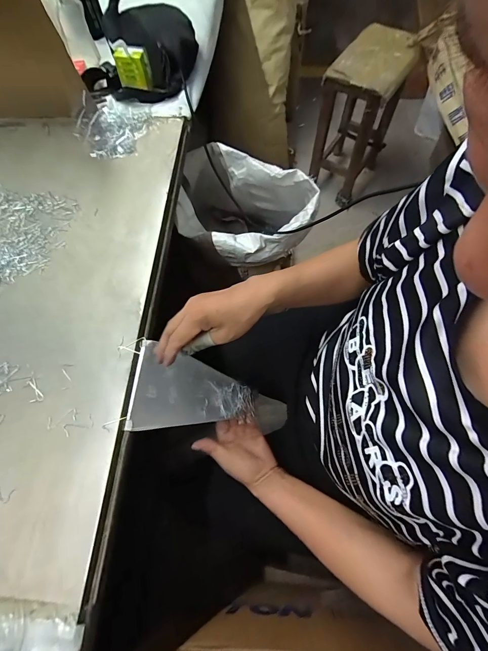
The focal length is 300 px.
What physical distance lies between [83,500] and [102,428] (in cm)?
7.8

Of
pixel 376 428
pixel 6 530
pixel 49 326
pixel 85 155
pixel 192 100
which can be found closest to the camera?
pixel 376 428

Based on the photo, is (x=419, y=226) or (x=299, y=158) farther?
(x=299, y=158)

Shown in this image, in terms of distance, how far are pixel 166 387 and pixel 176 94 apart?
593 mm

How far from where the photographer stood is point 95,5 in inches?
28.44

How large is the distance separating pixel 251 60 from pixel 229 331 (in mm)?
1561

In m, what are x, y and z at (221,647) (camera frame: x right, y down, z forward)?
(-0.031, 0.445, 0.421)

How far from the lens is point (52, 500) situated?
0.34 metres

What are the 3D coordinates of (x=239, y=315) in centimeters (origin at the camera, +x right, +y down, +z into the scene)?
(-0.5, -1.2, 34.2)

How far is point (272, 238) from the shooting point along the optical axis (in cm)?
61.7

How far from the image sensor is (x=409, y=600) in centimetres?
29.4

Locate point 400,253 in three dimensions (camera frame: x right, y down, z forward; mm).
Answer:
(149, -69, 290)

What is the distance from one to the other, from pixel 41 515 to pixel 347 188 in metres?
1.55

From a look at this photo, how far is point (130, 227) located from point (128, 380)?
9.99 inches

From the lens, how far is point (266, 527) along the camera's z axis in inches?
27.23

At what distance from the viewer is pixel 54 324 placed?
1.402 feet

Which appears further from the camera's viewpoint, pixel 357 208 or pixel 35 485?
pixel 357 208

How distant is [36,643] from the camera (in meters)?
0.29

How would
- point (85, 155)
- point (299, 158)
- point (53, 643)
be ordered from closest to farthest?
1. point (53, 643)
2. point (85, 155)
3. point (299, 158)

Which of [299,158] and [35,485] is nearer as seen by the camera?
[35,485]

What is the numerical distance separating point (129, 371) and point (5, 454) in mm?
166

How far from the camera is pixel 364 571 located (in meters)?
0.33

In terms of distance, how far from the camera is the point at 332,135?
1.55 m
